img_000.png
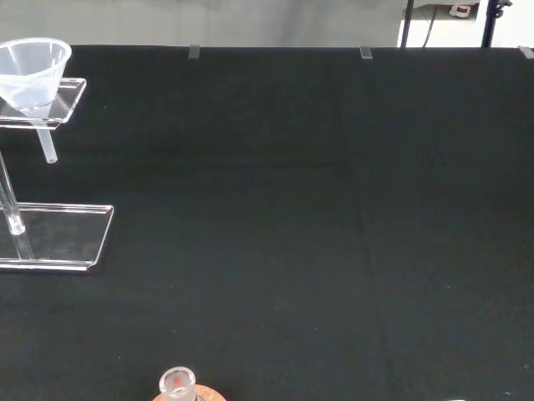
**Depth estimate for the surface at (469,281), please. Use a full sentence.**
The range from the camera to the surface at (469,281) is 658 mm.

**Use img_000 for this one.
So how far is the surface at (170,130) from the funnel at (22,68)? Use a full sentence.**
The surface at (170,130) and the funnel at (22,68) are 312 mm apart.

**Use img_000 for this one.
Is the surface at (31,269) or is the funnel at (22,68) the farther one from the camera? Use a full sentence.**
Out of the surface at (31,269) and the funnel at (22,68), the one further from the camera is the surface at (31,269).

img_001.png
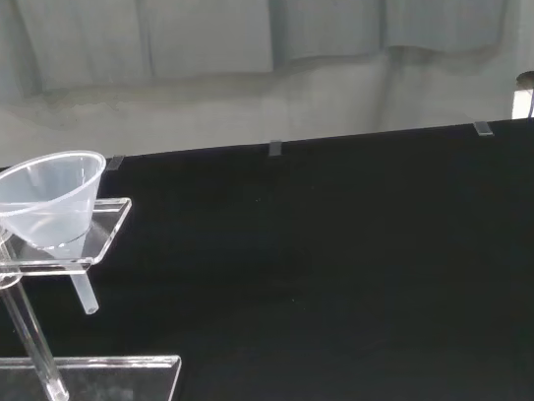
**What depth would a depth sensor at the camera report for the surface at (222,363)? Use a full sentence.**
The distance between the lens and the surface at (222,363) is 551 mm.

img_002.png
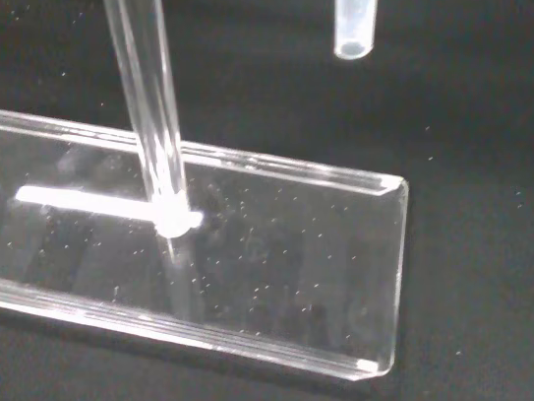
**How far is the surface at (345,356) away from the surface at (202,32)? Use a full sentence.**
In the real scene, the surface at (345,356) and the surface at (202,32) are separated by 213 mm, point to point.

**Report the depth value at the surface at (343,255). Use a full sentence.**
The surface at (343,255) has a depth from the camera of 254 mm.

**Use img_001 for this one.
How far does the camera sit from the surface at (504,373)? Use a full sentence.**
The surface at (504,373) has a depth from the camera of 505 mm.

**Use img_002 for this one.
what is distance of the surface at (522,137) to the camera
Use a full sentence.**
Seen from the camera, the surface at (522,137) lies at a depth of 304 mm.

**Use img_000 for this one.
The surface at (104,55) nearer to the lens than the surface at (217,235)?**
Nope.

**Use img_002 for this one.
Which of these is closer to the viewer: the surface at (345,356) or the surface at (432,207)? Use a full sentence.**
Of the surface at (345,356) and the surface at (432,207), nearest the camera position is the surface at (345,356).

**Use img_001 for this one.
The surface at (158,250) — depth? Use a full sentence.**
From the look of it, the surface at (158,250) is 715 mm from the camera.

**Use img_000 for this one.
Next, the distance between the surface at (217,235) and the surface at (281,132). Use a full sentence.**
The surface at (217,235) and the surface at (281,132) are 227 mm apart.

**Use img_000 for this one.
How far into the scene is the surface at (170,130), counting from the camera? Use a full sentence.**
The estimated depth of the surface at (170,130) from the camera is 859 mm.

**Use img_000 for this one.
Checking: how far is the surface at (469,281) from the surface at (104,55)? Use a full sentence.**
From the surface at (469,281) to the surface at (104,55) it is 705 mm.

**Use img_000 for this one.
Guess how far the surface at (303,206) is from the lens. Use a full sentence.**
The estimated depth of the surface at (303,206) from the camera is 743 mm.

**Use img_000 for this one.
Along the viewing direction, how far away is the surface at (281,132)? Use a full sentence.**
The surface at (281,132) has a depth from the camera of 863 mm.

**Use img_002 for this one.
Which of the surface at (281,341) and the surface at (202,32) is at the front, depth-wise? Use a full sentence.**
The nearer to the camera, of the surface at (281,341) and the surface at (202,32), is the surface at (281,341).

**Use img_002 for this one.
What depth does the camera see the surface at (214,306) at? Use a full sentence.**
The photo places the surface at (214,306) at a depth of 239 mm.

